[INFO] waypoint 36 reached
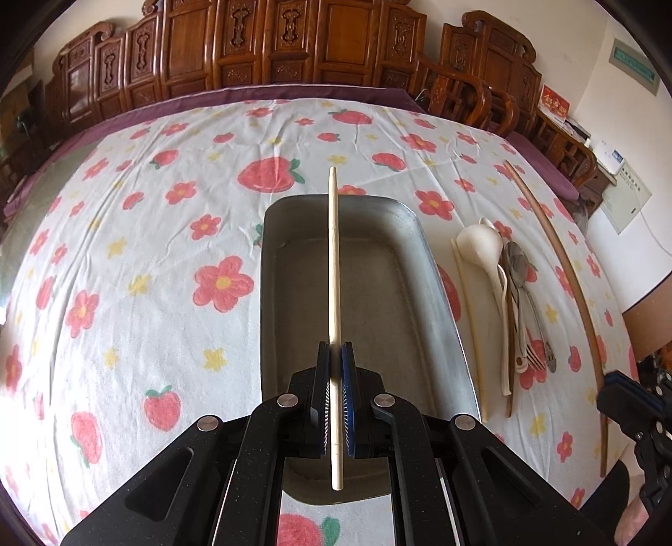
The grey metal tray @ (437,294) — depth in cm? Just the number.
17.1
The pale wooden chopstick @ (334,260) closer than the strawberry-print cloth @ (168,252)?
yes
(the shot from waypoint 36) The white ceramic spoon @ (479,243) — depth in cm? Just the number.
23.4
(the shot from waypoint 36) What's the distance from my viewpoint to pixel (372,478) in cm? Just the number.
13.9
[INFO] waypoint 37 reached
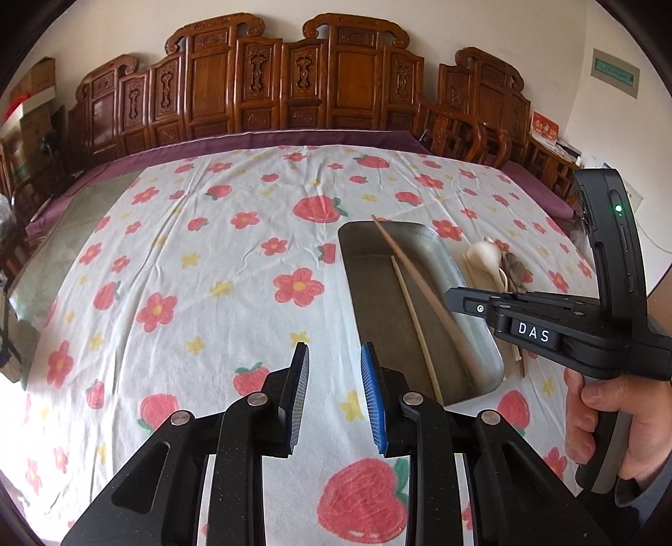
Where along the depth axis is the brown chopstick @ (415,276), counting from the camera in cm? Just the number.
30.2
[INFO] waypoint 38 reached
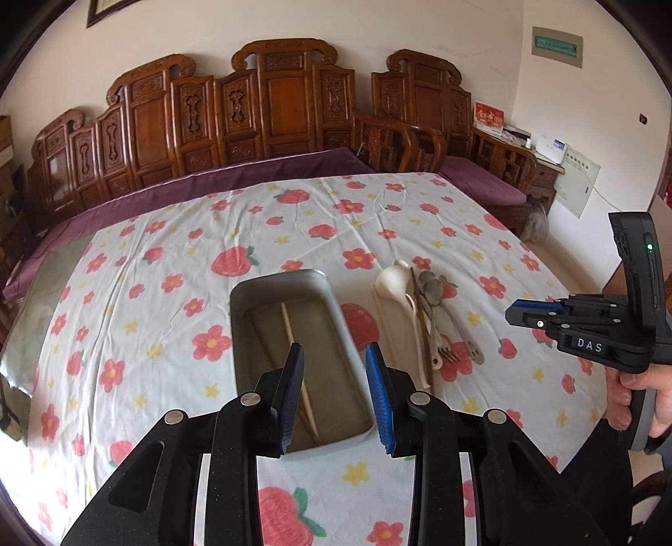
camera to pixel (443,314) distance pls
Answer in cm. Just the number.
34.6
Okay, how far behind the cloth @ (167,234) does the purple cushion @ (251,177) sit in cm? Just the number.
46.9
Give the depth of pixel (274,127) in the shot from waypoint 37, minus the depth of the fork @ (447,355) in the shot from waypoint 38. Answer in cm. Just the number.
73.5
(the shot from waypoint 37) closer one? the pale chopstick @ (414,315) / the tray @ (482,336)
tray
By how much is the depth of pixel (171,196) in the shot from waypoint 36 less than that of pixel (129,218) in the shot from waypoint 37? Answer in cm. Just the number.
10.2
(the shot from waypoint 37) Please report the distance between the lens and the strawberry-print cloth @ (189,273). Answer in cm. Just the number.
28.4
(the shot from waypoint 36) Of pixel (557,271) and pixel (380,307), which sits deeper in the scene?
pixel (557,271)
